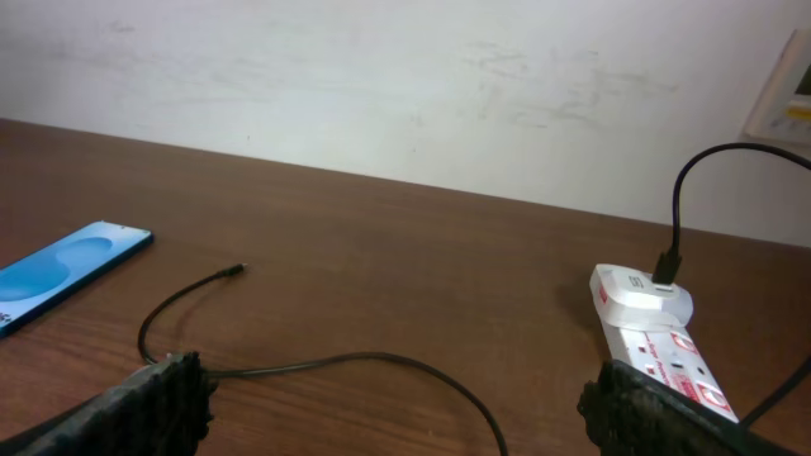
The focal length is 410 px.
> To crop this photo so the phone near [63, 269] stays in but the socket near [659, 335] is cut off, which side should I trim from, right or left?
right
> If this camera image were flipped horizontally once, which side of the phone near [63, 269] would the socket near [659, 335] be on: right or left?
left
